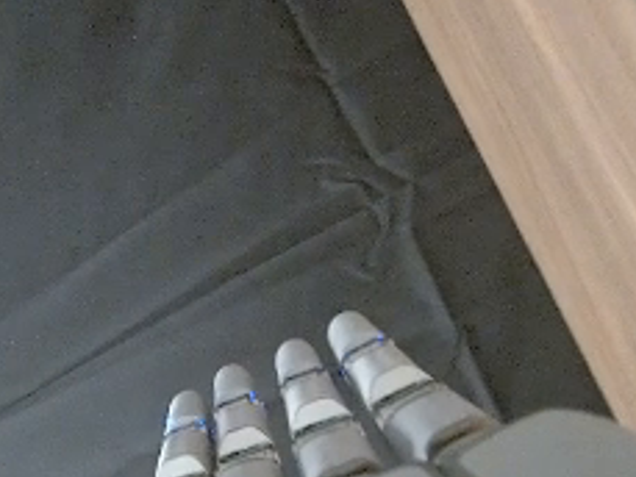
Depth-wise, pixel (448, 101) or pixel (512, 51): which comes first?
pixel (512, 51)
need distance pixel (137, 198) to pixel (467, 250)
[millimeters] Digits only.
301
At what distance from the camera does pixel (301, 178) appear? [millimeters] Digits only.
583
Which one's nearer, pixel (137, 198) or pixel (515, 131)?
pixel (515, 131)
Checking: how far is pixel (12, 220) from pixel (448, 101)? [millimeters] Digits only.
433
